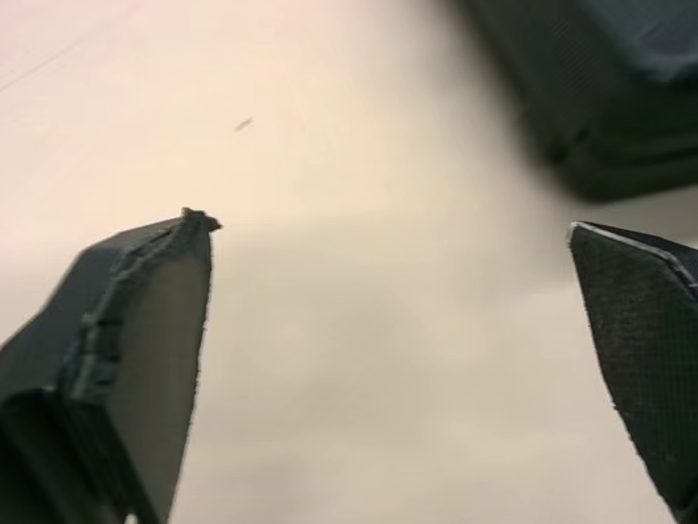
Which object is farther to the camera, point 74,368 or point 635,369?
point 635,369

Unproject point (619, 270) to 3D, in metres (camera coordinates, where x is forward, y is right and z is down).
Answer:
(0.081, 0.043, 0.001)

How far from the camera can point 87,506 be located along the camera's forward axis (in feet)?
0.207

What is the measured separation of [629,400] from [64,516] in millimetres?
80

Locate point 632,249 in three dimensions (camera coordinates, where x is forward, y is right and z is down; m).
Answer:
(0.078, 0.043, -0.002)

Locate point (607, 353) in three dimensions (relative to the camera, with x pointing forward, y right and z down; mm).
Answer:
(87, 44, 16)

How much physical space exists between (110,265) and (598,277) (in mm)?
77

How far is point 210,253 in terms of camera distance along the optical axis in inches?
3.80

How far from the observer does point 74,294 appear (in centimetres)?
6.5

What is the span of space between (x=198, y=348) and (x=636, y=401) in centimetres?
7.1

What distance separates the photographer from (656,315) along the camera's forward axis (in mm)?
72

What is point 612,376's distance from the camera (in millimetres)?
85

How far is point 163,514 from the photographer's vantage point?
69 mm

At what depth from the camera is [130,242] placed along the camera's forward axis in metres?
0.075

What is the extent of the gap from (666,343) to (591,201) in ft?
0.303

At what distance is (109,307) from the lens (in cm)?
6.1

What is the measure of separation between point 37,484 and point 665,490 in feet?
0.264

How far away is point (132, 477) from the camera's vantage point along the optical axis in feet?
0.206
